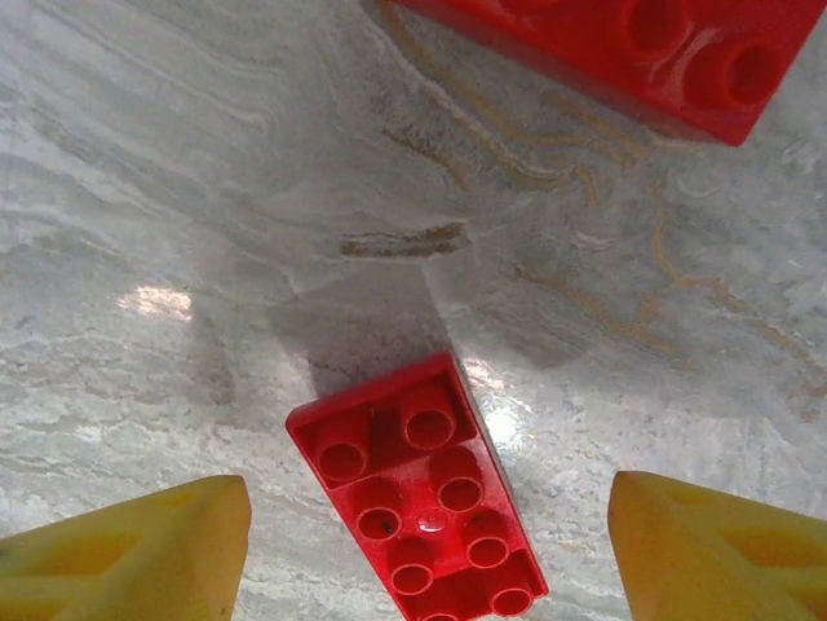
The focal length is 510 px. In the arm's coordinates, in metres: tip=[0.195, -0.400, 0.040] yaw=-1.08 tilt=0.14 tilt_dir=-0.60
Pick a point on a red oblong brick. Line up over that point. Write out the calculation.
Red oblong brick: pixel (420, 497)
Where the gripper would land: (426, 499)
Error right in the picture ≈ 0.000 m
Error up in the picture ≈ -0.001 m
Picture right, in the arm's axes = (cos(yaw), sin(yaw)) = (cos(-1.08), sin(-1.08)) = (0.471, -0.882)
Picture up, in the arm's axes = (-sin(yaw), cos(yaw)) = (0.882, 0.471)
Move = error right × picture right + error up × picture up = 0.000 × (0.471, -0.882) + (-0.001) × (0.882, 0.471) = (-0.001, 0.000) m
Target = tip + move = (0.195, -0.400) + (-0.001, 0.000) = (0.194, -0.400) m
Distance to move = √((-0.001)² + 0.000²) = 0.001 m
Lined up before moving (within 0.02 m)? 0.001 < 0.02, so yes
